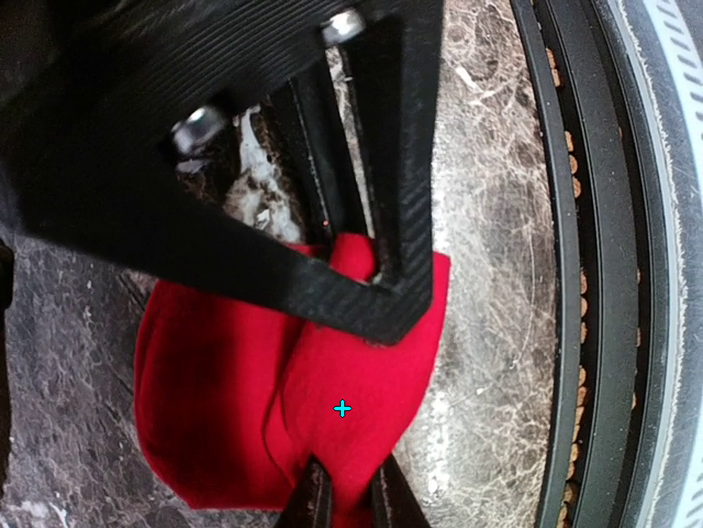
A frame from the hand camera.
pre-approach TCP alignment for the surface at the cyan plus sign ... left: 0.2 cm, up: 2.0 cm
